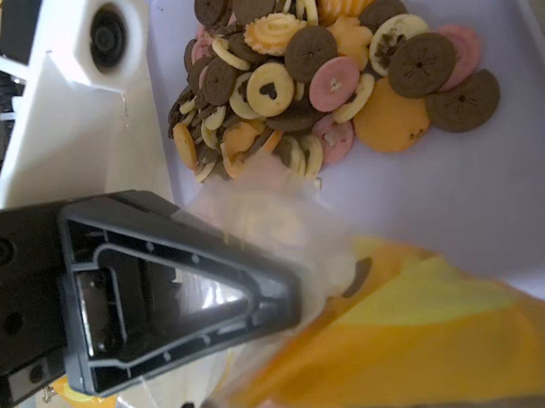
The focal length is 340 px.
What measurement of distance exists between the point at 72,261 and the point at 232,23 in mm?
214

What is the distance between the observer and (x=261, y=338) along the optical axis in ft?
0.36

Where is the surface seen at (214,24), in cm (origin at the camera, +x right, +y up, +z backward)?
(-5.0, 13.8, -29.0)

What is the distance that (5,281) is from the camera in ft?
0.28

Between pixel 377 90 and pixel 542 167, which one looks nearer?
pixel 542 167

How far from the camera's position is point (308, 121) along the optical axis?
0.24 meters

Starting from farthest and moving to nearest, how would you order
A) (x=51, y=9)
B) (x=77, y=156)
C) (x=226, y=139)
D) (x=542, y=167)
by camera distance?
(x=226, y=139) → (x=542, y=167) → (x=77, y=156) → (x=51, y=9)

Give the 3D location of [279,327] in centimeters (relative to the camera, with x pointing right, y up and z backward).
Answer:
(0.1, -3.5, -10.4)

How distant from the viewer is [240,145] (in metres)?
0.26

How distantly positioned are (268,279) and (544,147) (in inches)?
6.38

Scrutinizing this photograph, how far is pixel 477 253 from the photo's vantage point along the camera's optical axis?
8.16 inches

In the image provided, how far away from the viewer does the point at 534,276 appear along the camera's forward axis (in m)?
0.20

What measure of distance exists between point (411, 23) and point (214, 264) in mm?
180

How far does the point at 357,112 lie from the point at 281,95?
4.8 centimetres

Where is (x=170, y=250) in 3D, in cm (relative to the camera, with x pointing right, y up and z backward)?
(-3.3, -1.4, -10.7)

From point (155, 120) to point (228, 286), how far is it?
31.1cm

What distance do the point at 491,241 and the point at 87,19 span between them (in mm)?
210

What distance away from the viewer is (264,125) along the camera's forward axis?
252mm

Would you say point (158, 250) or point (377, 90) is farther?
point (377, 90)

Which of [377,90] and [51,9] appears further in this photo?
[377,90]

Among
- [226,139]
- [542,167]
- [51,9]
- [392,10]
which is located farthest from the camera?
[226,139]

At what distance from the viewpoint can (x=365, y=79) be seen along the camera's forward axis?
0.750 ft

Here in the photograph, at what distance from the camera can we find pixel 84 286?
0.345 ft
